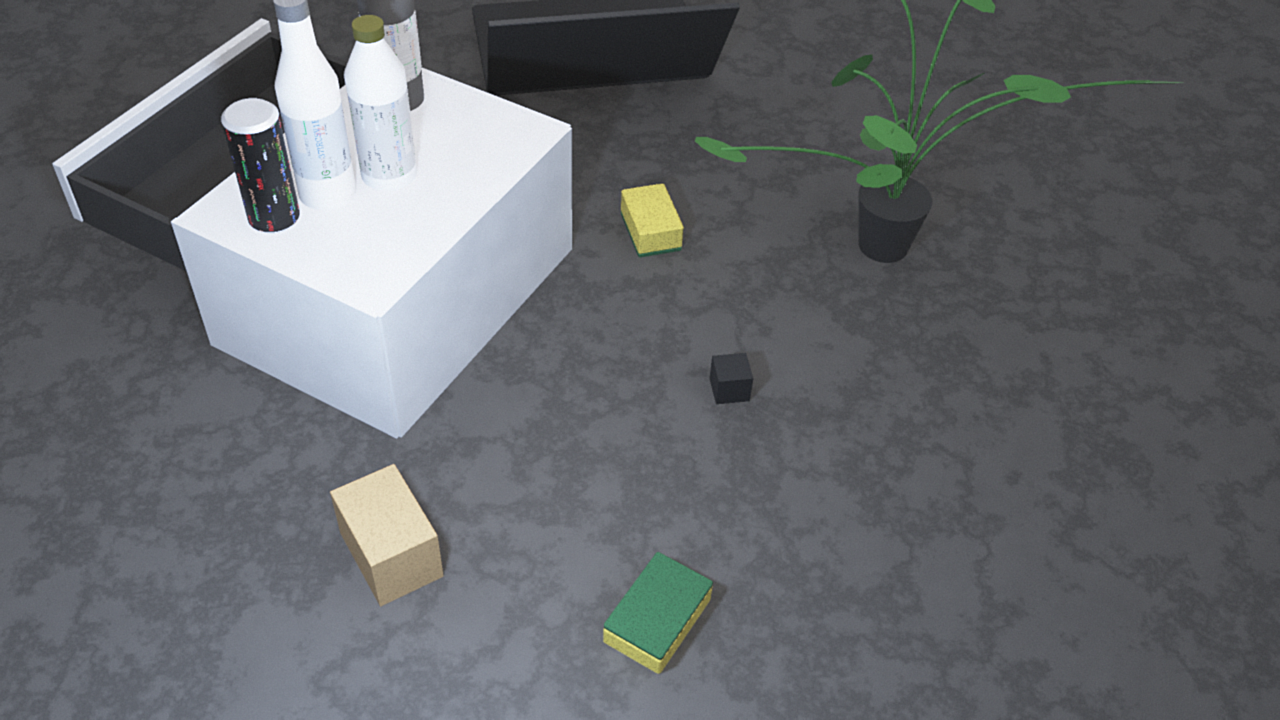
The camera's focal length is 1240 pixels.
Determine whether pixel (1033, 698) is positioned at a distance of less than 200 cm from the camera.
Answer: yes
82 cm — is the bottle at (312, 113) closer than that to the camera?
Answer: no
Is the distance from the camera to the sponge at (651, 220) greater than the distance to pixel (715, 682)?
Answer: yes
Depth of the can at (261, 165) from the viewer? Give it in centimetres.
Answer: 119.5 cm
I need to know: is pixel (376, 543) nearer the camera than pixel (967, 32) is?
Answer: yes
